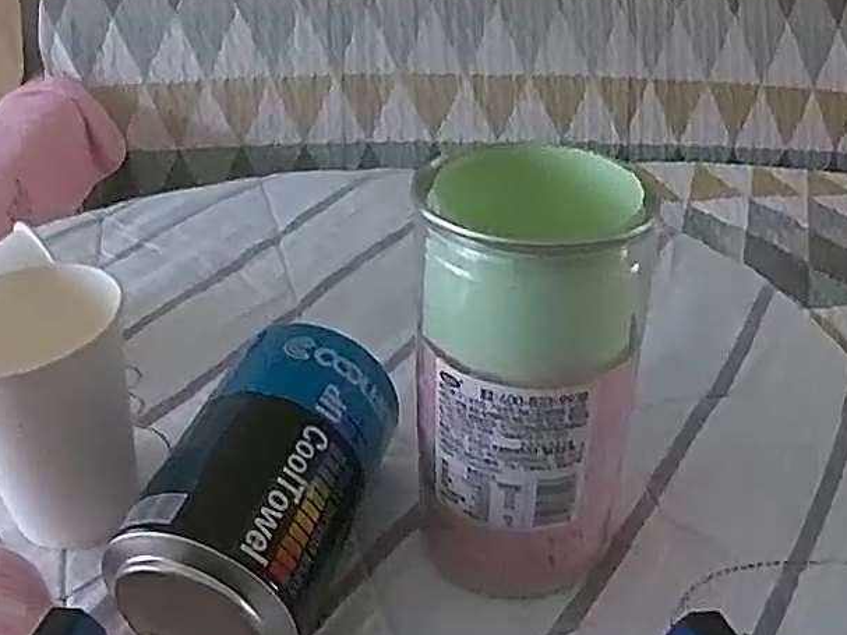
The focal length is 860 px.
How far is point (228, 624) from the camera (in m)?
0.235
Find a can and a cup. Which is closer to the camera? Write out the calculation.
Can: pixel (222, 563), depth ≈ 22.5 cm
Cup: pixel (66, 411), depth ≈ 26.2 cm
Compare the depths: 22.5 < 26.2
Answer: can
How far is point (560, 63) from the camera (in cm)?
131.8
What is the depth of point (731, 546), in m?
0.285
